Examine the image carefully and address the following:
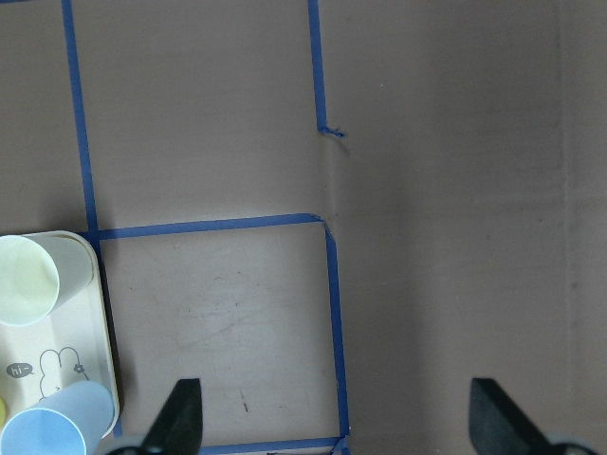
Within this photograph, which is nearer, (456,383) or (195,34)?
(195,34)

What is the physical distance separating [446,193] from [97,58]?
372mm

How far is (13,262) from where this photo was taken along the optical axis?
44.0 cm

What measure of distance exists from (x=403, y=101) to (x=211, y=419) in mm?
384

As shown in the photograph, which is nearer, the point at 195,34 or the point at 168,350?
the point at 195,34

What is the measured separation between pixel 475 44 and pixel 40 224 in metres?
0.473

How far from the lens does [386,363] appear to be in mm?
459

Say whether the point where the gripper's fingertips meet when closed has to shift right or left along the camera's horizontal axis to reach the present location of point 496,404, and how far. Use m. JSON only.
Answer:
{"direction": "right", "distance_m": 0.042}

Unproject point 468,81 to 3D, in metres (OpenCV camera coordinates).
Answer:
(0.160, -0.146, 0.433)

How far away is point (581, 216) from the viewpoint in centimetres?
44.4

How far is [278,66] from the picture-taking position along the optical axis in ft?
1.421

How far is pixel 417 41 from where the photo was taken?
430 millimetres

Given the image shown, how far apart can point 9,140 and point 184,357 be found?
283 mm

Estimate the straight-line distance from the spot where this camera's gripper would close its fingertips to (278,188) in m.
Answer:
0.303

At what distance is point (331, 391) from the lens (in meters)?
0.462

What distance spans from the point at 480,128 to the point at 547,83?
0.078m

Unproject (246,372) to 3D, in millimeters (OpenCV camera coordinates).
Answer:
(-63, 150, 461)

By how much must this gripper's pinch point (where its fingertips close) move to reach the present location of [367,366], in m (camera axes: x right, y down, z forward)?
(0.052, 0.086, 0.299)

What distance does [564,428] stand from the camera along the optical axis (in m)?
0.464

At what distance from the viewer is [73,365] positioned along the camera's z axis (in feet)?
1.521

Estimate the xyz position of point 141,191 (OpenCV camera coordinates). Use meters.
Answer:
(-0.166, -0.039, 0.446)

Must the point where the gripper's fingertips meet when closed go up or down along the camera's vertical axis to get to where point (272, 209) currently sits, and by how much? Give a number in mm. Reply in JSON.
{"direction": "up", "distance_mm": 78}

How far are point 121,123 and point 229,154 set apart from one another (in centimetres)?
11.1

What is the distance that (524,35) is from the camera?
0.429 metres
